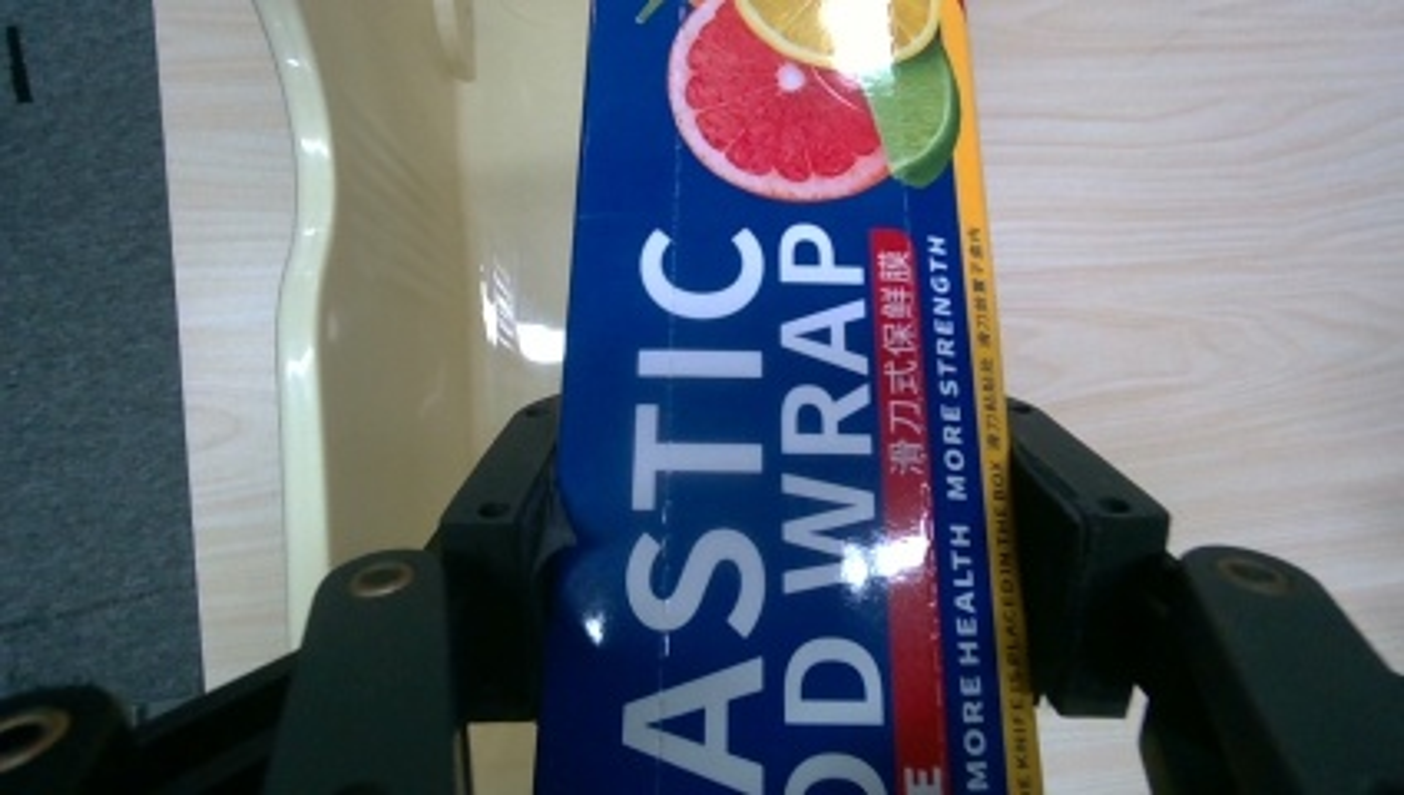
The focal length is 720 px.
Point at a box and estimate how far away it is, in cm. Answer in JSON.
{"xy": [786, 657], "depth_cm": 8.0}
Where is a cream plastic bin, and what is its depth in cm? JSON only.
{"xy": [432, 84], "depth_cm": 30.1}
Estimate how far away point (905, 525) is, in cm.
8.4
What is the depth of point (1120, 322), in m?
0.371
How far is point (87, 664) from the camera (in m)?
0.950
